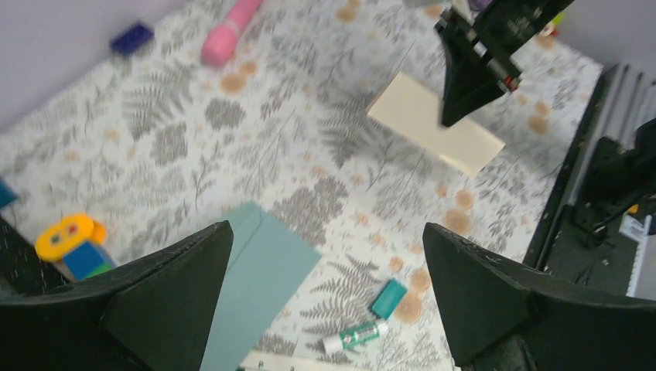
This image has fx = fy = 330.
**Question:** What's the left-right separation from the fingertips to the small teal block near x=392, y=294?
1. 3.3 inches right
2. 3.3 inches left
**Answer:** 1.

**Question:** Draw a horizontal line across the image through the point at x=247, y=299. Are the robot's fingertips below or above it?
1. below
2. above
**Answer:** 2.

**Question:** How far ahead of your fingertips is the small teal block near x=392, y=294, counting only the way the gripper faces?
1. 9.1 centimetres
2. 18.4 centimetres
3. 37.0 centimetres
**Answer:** 1.

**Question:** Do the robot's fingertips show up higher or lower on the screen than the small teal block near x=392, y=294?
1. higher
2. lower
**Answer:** 1.

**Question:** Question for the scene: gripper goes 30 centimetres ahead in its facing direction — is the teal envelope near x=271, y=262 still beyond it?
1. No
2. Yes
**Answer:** 1.

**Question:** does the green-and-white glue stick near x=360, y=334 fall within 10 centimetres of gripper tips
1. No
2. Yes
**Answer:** 1.

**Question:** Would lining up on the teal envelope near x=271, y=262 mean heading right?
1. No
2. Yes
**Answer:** 1.

